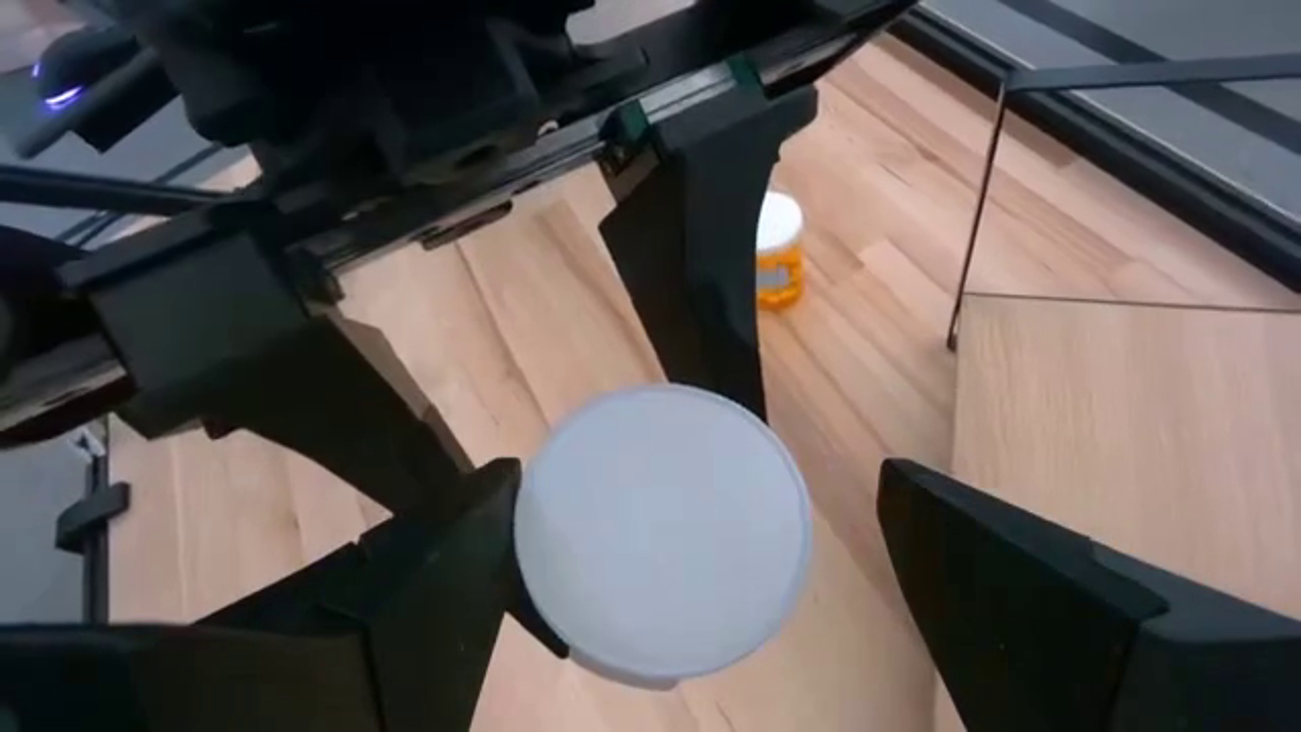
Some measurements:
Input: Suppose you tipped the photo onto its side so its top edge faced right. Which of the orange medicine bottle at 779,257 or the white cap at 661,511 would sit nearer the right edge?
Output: The orange medicine bottle.
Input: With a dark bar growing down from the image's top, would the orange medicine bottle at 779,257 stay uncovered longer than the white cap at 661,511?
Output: No.
